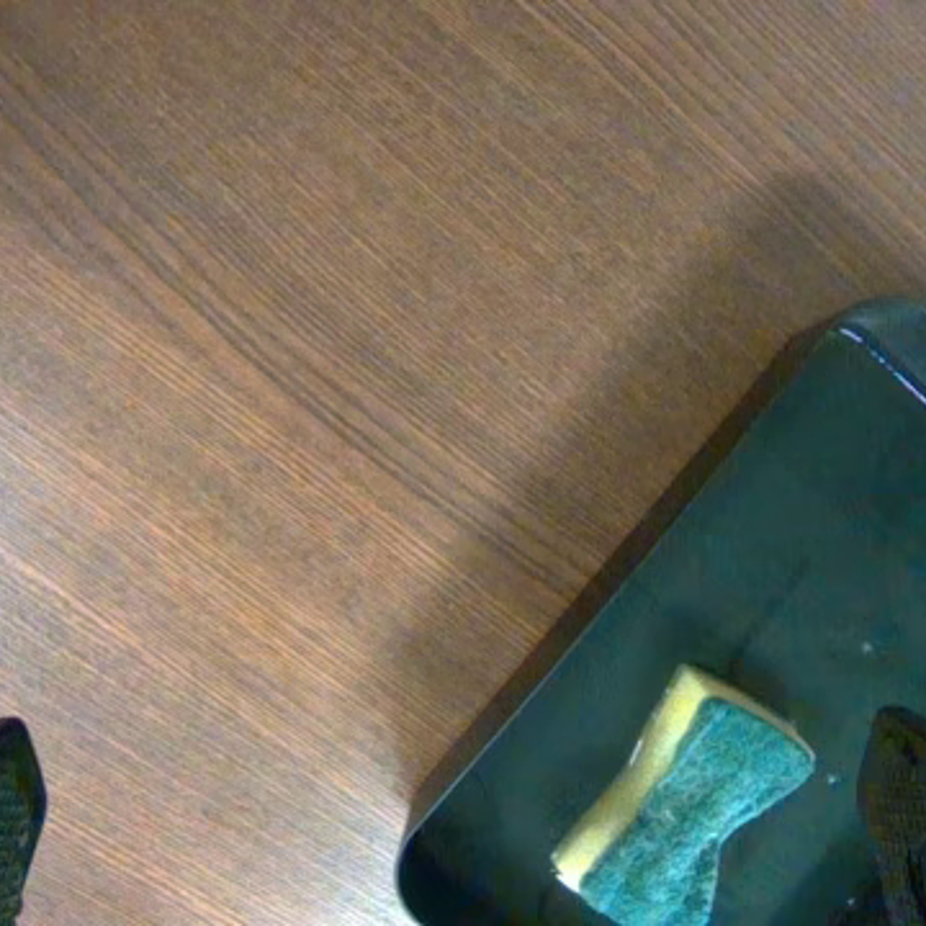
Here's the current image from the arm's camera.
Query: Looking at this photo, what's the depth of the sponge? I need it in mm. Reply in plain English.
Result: It's about 298 mm away.
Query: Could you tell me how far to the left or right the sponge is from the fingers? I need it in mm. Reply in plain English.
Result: Should be 94 mm to the right.
